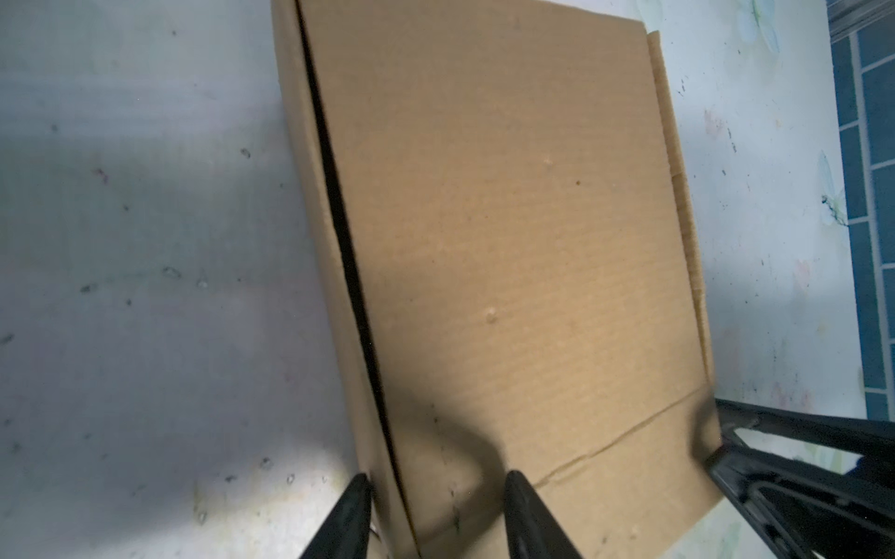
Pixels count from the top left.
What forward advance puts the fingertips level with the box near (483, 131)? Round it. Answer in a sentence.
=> Depth-wise, along the approach, the box near (483, 131) lies in front of the fingers by 5 cm.
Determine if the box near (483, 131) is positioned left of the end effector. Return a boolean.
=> false
